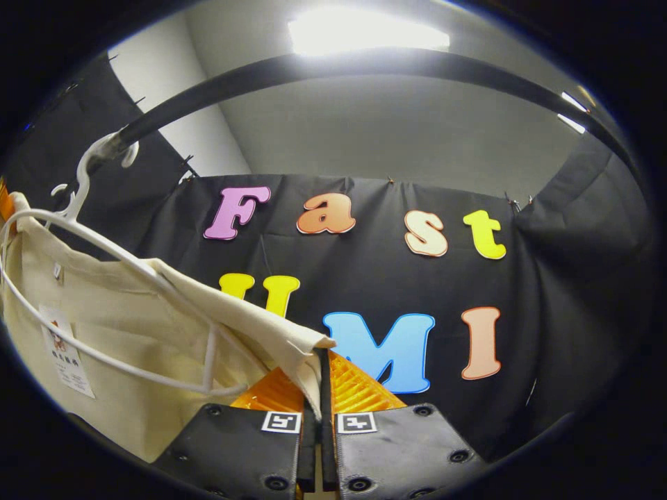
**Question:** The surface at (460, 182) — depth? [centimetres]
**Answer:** Close to 217.0 cm.

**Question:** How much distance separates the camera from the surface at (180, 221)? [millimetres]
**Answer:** About 859 mm.

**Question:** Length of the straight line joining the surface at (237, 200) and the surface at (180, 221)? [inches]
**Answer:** I get 12.1 in.

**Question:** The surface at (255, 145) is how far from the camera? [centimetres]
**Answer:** Roughly 223.8 cm.

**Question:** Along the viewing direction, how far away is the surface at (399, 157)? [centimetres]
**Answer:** Roughly 211.2 cm from the viewpoint.

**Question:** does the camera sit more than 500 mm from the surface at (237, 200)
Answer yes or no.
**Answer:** Yes

